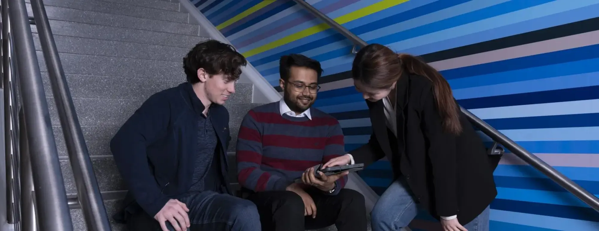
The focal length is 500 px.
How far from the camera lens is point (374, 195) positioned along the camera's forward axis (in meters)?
2.62

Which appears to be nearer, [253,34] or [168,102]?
[168,102]

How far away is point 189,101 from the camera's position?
1916mm

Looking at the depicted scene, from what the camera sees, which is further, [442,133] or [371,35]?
[371,35]

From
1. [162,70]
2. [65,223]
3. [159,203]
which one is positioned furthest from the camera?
[162,70]

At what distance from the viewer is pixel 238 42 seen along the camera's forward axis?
11.6 feet

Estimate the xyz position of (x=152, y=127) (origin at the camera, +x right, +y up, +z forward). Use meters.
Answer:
(-0.51, -0.04, 1.74)

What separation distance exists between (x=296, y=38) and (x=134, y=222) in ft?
4.96

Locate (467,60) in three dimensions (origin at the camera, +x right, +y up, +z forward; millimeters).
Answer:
(669, 220, 2002)

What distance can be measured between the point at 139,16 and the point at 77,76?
1.32 meters

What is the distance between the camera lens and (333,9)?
102 inches

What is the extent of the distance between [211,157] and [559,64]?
130 centimetres

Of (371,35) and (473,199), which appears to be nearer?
(473,199)

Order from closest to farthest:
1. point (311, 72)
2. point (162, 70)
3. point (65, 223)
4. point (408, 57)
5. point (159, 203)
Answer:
1. point (65, 223)
2. point (159, 203)
3. point (408, 57)
4. point (311, 72)
5. point (162, 70)

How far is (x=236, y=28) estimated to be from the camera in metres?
3.55

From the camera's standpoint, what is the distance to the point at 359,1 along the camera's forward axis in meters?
2.44

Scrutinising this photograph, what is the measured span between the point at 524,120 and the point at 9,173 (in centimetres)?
166

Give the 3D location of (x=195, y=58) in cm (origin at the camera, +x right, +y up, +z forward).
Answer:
(-40, 22, 195)

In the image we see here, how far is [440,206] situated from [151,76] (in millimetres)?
2049

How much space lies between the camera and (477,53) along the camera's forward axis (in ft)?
6.41

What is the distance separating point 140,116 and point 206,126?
30 centimetres

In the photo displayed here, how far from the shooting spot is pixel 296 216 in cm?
186

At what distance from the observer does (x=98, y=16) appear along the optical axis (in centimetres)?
360
